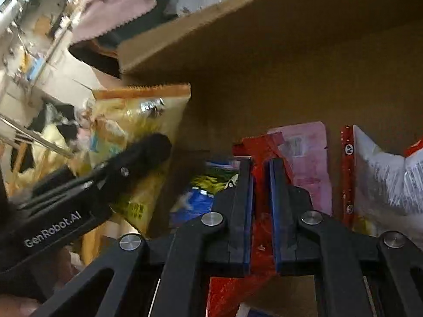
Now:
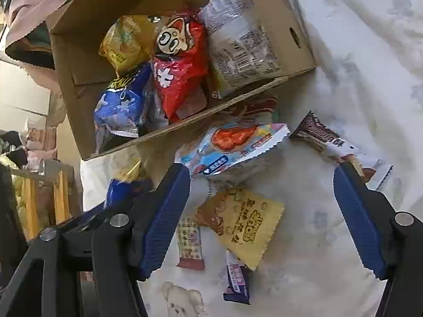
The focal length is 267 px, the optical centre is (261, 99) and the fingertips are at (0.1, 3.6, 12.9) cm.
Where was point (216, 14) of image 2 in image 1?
[417, 194]
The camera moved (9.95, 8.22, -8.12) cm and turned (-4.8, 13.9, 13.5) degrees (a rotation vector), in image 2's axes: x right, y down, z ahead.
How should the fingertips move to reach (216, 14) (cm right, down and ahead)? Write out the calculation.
Match in image 1: (417, 194)
Lens distortion: too large to triangulate
Depth ≈ 20.8 cm
Right of the camera ≈ -3.7 cm
Down from the camera ≈ -6.9 cm
Offset = (right, down, depth) - fingertips = (-3.7, -6.9, 20.8) - (0.1, 3.6, 12.9) = (-3.8, -10.5, 7.9) cm
Between the fingers? no
